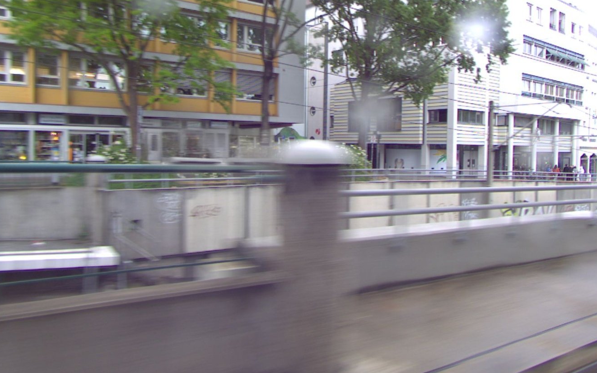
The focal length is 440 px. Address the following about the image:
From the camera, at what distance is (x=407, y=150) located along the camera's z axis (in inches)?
1630

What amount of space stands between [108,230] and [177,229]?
5.87ft

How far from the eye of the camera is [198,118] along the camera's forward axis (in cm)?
2974

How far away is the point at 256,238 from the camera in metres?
13.6

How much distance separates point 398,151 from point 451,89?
7549 mm

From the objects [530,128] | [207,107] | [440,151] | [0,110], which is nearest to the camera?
[0,110]

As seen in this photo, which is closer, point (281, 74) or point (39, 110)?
point (39, 110)

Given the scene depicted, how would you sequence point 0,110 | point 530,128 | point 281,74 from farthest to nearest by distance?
1. point 530,128
2. point 281,74
3. point 0,110

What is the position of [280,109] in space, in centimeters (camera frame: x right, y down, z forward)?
(-134, -533, 3179)

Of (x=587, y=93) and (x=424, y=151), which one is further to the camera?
(x=587, y=93)

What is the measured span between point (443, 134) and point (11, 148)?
31.4 meters

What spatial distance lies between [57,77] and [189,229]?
57.0ft

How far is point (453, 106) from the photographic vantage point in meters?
37.2

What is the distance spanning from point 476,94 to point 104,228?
36.1 m

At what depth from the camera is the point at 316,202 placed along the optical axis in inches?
104

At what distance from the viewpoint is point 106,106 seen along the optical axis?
2525 centimetres

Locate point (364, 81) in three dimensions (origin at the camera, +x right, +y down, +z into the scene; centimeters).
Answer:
(420, -647, 2819)

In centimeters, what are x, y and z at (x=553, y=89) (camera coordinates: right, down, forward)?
(2578, -950, 4522)

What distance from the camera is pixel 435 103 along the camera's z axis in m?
38.2

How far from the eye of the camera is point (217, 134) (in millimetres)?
33669

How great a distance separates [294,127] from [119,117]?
29050mm

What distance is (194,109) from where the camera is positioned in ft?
92.8
